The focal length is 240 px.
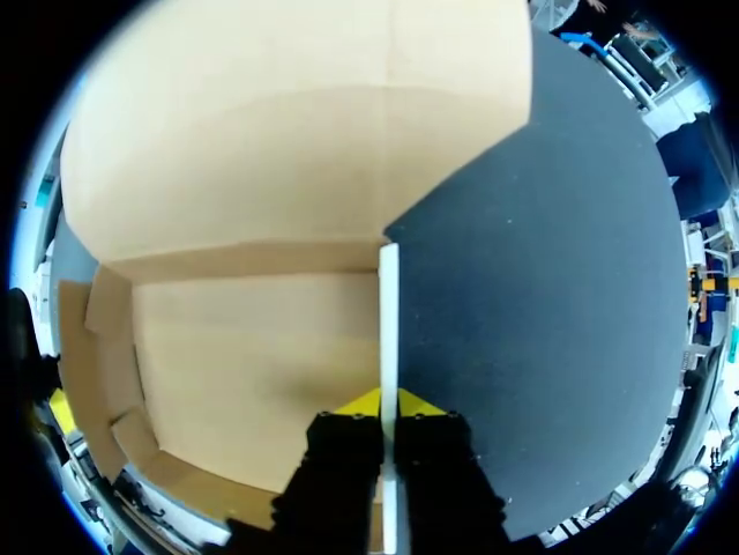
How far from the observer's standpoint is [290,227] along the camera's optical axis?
11.1cm

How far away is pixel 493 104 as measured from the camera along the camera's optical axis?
117 mm

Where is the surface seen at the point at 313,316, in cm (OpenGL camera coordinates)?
(-3.4, -0.9, -10.9)

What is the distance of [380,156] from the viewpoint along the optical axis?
114 mm

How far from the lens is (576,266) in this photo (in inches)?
4.61

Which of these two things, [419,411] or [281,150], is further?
[281,150]

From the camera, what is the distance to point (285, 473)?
0.107 meters

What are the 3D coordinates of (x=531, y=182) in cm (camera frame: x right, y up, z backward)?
(8.9, 7.0, -11.7)

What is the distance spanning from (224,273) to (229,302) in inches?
0.63

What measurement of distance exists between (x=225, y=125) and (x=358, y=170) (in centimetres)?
11.4

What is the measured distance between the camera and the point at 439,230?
0.373 ft

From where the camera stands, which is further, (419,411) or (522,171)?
(522,171)

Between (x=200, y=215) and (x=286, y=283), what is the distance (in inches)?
3.09

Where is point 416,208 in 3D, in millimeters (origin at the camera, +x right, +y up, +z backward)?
(15, 43, -113)

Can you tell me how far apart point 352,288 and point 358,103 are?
0.115m

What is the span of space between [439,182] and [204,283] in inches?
5.49

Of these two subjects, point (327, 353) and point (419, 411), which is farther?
point (327, 353)

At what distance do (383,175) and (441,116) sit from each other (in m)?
0.060

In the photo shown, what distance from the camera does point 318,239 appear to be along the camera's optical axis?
0.111m

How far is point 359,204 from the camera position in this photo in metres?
0.113

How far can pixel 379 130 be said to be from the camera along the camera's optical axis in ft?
0.372
